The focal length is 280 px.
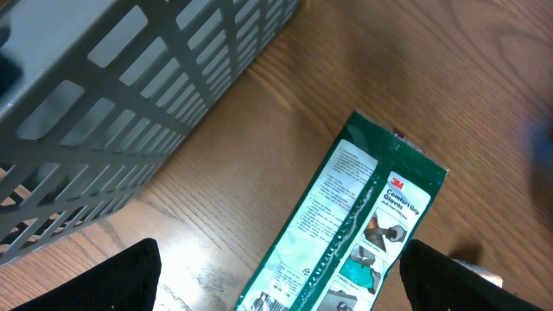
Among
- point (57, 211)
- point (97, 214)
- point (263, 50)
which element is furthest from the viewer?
point (263, 50)

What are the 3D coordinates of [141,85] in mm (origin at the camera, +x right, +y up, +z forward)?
(-68, 36, 139)

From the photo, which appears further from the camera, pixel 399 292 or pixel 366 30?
pixel 366 30

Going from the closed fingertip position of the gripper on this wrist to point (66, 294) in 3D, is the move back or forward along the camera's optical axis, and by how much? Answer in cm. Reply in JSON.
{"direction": "back", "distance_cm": 3.6}

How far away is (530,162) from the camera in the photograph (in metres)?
0.35

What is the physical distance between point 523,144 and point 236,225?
378mm

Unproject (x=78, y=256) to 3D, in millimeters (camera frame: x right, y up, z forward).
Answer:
(-229, -114, 317)

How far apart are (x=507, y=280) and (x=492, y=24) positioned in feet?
1.08

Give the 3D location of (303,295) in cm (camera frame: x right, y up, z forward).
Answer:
(2.8, -15.4, 31.0)

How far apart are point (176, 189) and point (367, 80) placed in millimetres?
270

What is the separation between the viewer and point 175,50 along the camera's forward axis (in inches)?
5.60

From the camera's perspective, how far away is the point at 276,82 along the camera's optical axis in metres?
0.35

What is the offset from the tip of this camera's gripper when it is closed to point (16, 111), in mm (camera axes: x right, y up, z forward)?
(-80, 48, -10)

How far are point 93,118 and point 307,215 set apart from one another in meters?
0.25

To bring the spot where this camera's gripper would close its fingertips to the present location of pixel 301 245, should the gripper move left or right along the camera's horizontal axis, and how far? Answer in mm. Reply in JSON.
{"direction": "right", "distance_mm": 27}

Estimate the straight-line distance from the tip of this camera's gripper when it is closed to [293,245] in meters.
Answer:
0.23

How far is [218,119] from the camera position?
1.114 ft

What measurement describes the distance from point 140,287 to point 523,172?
1.460 feet

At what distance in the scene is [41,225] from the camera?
177 mm

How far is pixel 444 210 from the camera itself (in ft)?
1.13

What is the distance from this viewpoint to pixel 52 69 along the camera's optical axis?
85 mm

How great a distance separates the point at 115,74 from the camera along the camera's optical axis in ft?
0.38

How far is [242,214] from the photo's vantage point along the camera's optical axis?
33.0 centimetres

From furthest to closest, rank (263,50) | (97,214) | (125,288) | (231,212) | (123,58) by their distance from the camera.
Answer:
(263,50), (231,212), (97,214), (123,58), (125,288)

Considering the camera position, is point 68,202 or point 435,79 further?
point 435,79

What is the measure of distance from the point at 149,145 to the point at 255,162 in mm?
143
